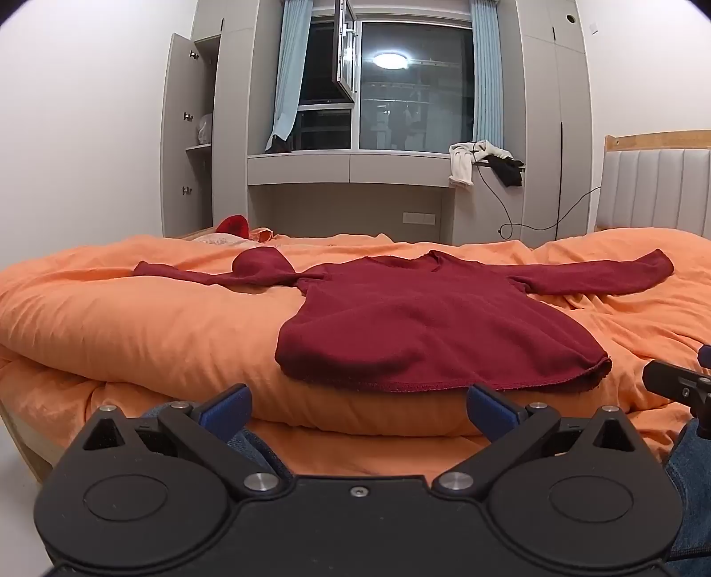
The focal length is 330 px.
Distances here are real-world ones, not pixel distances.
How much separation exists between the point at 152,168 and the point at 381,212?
1714mm

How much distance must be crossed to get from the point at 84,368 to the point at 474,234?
2.065m

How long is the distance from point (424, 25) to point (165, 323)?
10.454ft

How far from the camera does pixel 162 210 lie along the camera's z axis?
1881 millimetres

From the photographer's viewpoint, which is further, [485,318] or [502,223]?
[502,223]

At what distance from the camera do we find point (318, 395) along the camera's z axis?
0.313m

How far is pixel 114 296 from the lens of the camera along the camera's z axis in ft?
1.191

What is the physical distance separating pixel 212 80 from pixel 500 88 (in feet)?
7.467

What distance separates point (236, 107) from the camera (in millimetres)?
1833

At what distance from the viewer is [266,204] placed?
2.373 m

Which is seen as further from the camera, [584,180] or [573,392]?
[584,180]

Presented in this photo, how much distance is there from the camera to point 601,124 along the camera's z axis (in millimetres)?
1547

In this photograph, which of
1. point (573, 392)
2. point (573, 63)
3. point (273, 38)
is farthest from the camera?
point (273, 38)

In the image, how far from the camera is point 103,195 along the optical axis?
4.435ft

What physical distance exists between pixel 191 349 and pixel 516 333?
355 mm

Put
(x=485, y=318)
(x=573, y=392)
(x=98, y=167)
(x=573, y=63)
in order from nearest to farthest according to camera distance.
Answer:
(x=573, y=392)
(x=485, y=318)
(x=98, y=167)
(x=573, y=63)

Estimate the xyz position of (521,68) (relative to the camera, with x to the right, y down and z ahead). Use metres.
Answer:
(1.091, -1.625, 1.636)

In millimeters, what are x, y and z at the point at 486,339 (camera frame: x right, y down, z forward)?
(137, 35, 344)

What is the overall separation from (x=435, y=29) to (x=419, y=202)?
1717 millimetres

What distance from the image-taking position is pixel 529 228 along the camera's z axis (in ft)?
6.407

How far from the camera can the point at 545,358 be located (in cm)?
31.2

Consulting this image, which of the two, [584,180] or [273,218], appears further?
[273,218]

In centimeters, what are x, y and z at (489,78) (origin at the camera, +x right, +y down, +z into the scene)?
(100.6, -177.6, 200.5)
